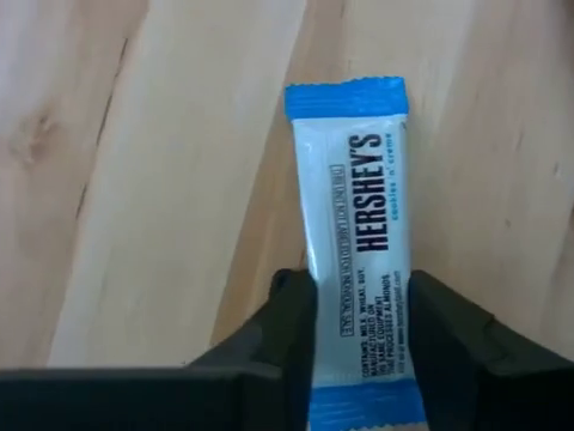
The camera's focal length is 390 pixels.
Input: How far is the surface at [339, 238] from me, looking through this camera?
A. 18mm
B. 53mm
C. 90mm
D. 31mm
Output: C. 90mm
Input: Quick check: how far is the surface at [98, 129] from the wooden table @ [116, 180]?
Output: 14mm
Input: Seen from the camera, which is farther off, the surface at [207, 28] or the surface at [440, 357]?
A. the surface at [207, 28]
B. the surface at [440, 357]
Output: A. the surface at [207, 28]
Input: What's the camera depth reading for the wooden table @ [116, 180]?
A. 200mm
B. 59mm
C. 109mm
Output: C. 109mm
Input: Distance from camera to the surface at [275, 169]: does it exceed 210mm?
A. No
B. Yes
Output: A. No
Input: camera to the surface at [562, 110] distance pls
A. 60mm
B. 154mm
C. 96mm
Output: C. 96mm
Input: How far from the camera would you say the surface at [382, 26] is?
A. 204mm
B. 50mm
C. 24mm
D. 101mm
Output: D. 101mm
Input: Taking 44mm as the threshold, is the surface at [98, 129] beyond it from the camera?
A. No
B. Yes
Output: B. Yes
